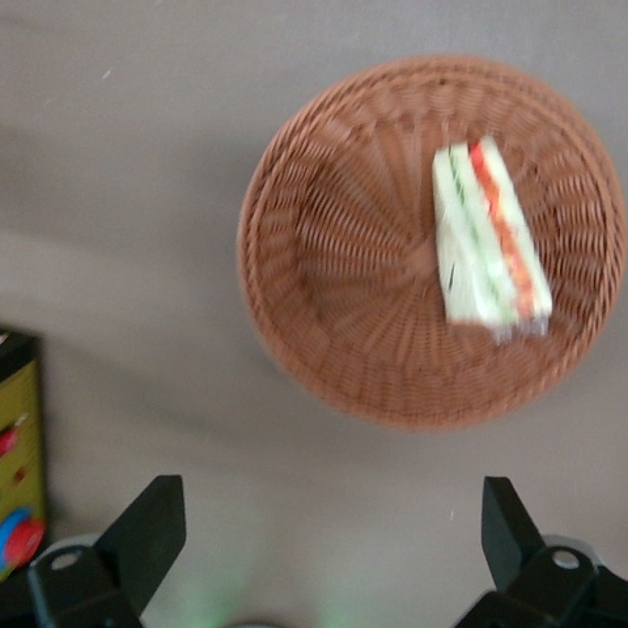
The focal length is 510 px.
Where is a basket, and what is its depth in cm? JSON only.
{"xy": [338, 221], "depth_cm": 42.2}
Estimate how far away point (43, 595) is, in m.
0.094
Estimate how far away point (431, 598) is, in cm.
59.8
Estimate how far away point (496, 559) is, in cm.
13.0
